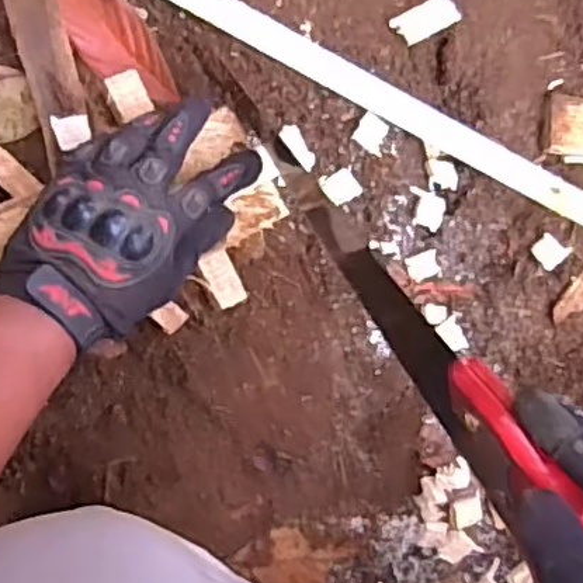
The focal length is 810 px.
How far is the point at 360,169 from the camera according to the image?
2.127ft

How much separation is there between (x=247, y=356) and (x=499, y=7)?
1.200 feet

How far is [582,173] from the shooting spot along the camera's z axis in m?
0.686

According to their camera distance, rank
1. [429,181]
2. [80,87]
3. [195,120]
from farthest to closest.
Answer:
[429,181] → [80,87] → [195,120]

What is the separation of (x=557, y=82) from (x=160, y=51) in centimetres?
33.4

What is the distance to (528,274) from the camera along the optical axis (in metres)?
0.675

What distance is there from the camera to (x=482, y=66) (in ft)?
2.214

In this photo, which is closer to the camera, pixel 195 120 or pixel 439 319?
pixel 195 120

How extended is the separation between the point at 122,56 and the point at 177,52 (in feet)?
0.140

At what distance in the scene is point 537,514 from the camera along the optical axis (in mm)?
312

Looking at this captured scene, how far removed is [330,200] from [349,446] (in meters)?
0.201

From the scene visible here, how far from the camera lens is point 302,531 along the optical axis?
0.656 m

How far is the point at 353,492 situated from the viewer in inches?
26.04

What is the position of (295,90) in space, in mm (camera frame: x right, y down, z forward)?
(3, -161, 640)

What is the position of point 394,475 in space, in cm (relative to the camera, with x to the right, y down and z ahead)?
(8.4, 15.0, 66.3)

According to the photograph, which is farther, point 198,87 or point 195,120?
point 198,87

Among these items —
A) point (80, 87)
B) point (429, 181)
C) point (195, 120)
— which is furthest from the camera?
point (429, 181)

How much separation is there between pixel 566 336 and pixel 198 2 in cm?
40.7

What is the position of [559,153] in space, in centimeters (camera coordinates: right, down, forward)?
(22.6, -11.6, 67.3)

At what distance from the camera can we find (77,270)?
48.4 centimetres

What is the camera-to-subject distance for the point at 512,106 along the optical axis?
26.48 inches

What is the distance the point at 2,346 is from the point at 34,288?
0.047 m

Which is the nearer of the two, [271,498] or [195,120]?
[195,120]
